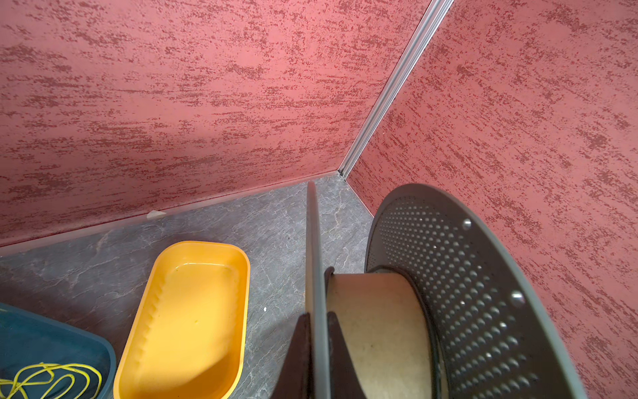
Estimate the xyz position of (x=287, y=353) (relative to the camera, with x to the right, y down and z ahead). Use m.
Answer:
(-0.009, 0.047, 0.072)

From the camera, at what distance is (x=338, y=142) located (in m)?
0.753

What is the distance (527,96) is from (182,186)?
0.776 m

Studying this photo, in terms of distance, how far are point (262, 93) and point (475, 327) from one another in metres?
0.473

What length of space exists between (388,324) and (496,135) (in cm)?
60.0

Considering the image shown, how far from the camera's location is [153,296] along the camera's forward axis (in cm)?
39.4

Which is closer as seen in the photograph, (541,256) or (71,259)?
(71,259)

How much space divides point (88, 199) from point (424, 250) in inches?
22.44

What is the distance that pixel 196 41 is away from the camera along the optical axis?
0.329 metres

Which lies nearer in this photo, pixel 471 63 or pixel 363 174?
pixel 471 63

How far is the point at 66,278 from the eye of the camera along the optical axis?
39.1 cm

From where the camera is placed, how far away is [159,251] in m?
0.469

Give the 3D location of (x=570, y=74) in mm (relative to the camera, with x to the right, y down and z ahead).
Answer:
(478, -217, 422)

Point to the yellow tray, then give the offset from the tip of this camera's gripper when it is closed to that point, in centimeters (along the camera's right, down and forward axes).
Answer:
(193,311), offset (-23.3, 15.0, 33.2)

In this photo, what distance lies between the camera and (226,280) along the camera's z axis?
479 millimetres

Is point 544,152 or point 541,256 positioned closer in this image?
point 544,152

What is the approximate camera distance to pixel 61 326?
0.306m

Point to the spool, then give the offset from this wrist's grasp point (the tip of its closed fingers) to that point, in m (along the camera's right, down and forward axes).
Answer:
(476, 303), offset (0.062, -0.013, -0.008)

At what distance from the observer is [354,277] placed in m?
0.132
